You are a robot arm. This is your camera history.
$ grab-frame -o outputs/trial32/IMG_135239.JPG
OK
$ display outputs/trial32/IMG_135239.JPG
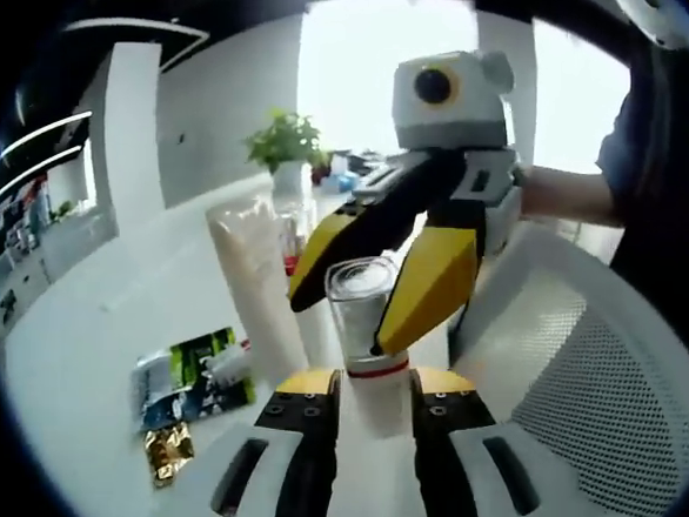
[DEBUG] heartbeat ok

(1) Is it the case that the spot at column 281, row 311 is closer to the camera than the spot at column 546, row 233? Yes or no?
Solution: yes
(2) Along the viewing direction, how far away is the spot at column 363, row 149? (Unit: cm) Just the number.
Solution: 157.2
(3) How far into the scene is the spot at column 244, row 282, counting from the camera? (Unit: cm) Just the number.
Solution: 12.2
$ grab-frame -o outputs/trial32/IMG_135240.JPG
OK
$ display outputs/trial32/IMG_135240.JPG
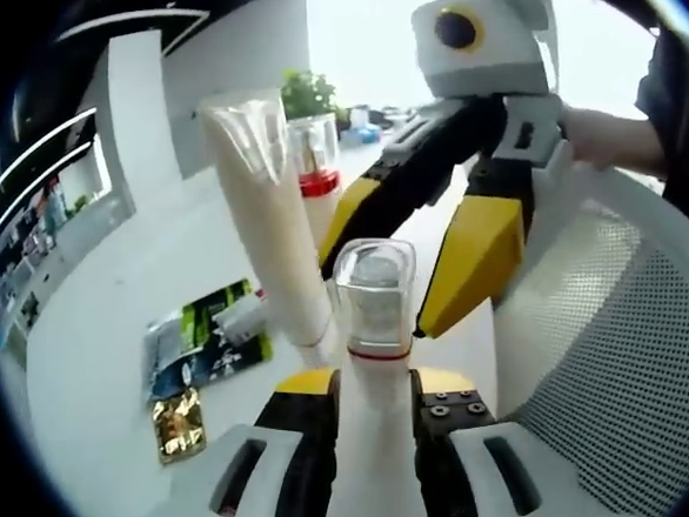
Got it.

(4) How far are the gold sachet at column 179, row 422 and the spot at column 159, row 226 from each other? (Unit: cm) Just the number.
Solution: 55.8
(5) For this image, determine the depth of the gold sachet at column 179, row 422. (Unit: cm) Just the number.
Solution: 14.1
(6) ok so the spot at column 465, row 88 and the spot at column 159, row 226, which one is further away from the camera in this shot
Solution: spot at column 159, row 226
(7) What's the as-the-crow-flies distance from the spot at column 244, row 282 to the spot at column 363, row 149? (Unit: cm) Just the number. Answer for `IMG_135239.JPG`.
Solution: 163.9
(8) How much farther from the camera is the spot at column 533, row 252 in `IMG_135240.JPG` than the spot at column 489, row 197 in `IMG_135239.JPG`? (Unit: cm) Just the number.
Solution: 10.8
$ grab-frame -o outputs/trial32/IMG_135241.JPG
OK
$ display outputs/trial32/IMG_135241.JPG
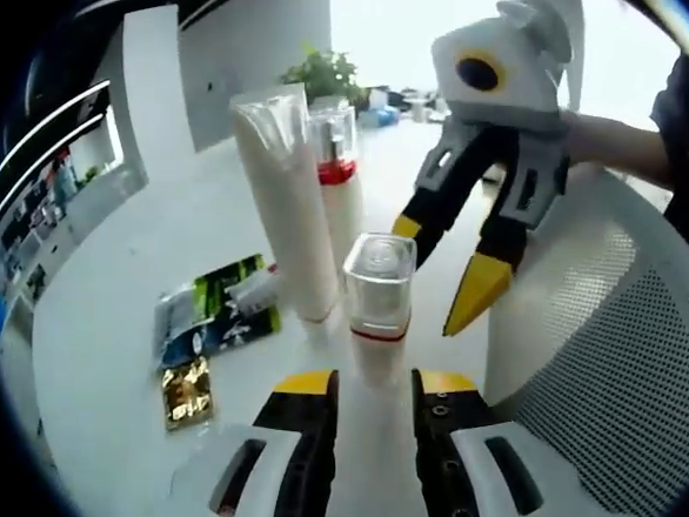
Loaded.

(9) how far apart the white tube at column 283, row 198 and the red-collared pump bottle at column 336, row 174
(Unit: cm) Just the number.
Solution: 5.3
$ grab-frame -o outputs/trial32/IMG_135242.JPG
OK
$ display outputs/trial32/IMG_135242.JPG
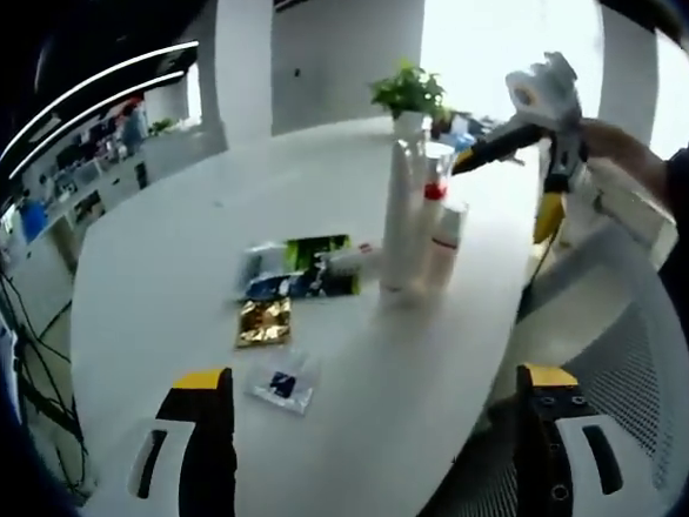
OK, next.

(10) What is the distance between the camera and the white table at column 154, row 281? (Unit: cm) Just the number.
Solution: 32.0
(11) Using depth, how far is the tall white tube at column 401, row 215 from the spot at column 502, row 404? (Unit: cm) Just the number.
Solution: 20.5
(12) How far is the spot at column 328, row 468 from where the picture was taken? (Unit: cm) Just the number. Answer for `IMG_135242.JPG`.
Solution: 14.5
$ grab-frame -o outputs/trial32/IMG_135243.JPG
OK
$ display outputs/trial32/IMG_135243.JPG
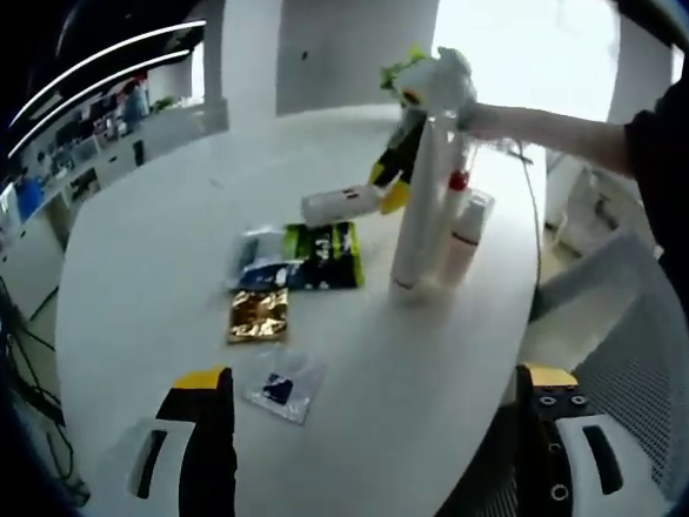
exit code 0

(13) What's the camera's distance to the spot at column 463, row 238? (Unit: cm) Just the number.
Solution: 20.1
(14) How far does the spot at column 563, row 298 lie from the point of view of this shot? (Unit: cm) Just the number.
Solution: 21.8
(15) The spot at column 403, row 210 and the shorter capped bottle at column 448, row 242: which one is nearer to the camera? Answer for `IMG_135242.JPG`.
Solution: spot at column 403, row 210
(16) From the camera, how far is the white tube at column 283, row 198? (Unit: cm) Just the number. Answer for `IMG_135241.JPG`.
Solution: 11.5
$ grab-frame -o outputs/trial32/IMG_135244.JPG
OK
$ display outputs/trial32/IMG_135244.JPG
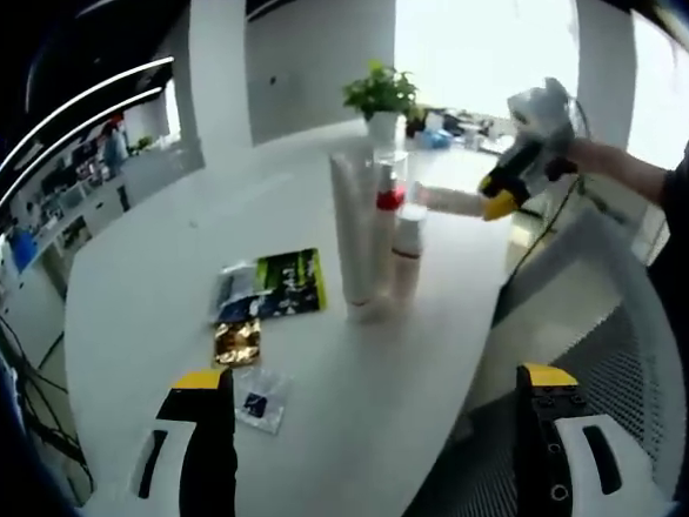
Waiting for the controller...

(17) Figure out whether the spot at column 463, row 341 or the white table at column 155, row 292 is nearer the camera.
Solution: spot at column 463, row 341
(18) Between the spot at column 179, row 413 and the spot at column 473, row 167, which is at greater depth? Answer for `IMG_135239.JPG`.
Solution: spot at column 179, row 413
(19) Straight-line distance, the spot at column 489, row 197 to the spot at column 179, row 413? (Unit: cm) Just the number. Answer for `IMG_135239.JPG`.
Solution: 30.3
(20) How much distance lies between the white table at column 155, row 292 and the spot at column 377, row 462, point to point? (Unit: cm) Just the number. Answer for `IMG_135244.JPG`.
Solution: 40.7
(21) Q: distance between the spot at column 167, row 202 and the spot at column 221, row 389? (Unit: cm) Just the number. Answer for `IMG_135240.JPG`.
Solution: 79.7
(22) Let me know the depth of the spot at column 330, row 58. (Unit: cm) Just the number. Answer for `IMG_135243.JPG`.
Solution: 212.8
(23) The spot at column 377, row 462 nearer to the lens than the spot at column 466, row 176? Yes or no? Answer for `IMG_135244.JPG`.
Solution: yes
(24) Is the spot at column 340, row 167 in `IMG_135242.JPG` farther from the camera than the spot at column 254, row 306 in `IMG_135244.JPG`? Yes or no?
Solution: yes
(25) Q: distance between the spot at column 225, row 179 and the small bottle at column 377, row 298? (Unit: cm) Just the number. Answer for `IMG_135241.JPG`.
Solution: 59.5
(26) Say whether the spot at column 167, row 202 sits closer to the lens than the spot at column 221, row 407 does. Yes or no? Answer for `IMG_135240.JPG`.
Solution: no
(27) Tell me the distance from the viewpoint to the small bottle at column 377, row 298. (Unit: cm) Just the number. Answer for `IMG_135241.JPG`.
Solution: 9.4
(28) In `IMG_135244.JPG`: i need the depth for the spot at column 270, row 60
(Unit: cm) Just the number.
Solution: 218.7
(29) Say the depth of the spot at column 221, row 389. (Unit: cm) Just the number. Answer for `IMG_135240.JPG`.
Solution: 17.1
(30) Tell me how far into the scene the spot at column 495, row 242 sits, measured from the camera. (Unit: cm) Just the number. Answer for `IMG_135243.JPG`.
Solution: 33.4
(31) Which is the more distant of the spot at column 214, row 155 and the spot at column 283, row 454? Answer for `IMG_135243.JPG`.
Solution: spot at column 214, row 155
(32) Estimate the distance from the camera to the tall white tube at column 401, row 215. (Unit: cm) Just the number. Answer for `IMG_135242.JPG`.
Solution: 19.5
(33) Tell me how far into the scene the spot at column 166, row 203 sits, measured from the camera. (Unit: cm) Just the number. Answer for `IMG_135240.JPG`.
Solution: 69.0
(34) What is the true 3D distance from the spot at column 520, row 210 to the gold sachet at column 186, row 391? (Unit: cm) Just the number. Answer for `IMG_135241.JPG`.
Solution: 28.1
